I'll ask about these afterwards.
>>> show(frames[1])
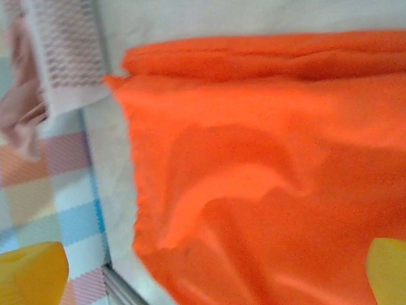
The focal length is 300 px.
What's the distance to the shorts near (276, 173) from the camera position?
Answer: Around 9.2in
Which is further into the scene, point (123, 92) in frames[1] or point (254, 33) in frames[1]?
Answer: Point (123, 92) in frames[1]
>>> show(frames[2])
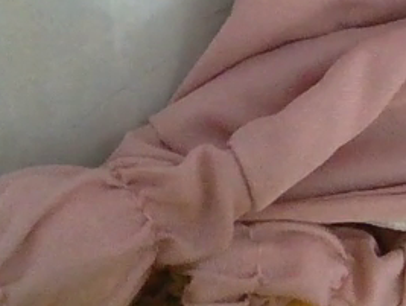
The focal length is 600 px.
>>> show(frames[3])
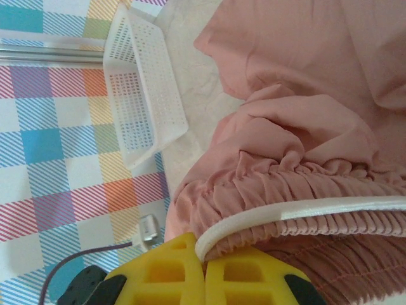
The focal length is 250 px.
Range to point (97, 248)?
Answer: Around 26.6in
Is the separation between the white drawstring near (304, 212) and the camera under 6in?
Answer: Yes
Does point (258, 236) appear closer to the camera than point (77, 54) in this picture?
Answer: Yes
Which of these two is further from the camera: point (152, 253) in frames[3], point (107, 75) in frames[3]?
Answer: Point (107, 75) in frames[3]
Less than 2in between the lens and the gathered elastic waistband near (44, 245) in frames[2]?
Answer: No
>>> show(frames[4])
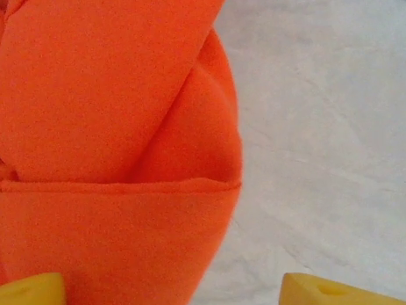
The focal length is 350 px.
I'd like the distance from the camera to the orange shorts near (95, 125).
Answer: Around 4.3in
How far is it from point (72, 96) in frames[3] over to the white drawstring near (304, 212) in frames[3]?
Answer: Around 30.6in
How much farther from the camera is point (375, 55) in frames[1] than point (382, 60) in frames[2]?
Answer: 3.5in
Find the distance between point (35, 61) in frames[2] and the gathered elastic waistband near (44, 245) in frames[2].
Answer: Around 0.8in
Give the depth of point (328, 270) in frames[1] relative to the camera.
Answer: Around 8.2in
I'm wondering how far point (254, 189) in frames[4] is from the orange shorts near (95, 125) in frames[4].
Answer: Around 6.5in
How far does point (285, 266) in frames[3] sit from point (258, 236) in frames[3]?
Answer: Around 0.4in
